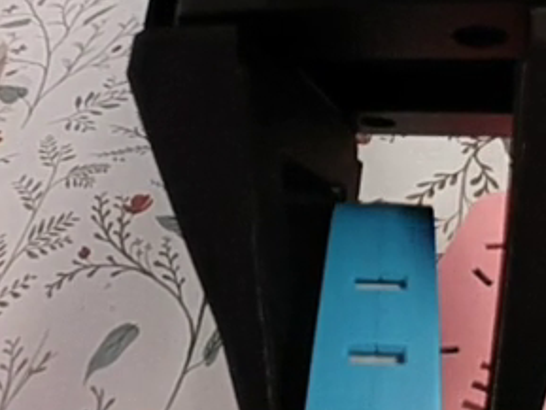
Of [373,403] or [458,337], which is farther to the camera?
[458,337]

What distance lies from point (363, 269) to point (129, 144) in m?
0.231

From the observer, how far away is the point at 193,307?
0.736 ft

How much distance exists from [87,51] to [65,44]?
0.082 ft

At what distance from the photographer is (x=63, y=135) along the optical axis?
318 mm

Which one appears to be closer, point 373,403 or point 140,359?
point 373,403

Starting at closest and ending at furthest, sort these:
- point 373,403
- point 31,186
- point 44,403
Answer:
point 373,403 < point 44,403 < point 31,186

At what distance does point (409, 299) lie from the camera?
8.5 cm

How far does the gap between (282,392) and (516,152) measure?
0.168 feet

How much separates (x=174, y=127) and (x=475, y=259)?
0.391 feet

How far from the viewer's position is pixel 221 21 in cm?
8.8

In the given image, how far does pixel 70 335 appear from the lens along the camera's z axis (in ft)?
0.727

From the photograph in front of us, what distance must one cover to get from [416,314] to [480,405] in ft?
0.259

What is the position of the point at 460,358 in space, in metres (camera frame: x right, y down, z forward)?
(0.047, 0.040, 0.158)

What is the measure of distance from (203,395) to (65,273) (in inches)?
3.27

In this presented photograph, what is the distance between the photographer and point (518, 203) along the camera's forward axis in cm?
7.6

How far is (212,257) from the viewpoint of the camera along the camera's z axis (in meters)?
0.094

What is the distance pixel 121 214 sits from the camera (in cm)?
26.7

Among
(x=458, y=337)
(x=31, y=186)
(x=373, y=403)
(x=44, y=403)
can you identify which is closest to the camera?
(x=373, y=403)

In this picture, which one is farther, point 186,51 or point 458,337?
point 458,337

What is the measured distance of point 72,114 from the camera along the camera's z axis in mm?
332

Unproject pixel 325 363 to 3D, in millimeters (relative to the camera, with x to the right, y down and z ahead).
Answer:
(6, 20, 79)

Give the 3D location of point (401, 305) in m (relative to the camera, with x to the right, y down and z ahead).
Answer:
(0.017, 0.014, 0.084)
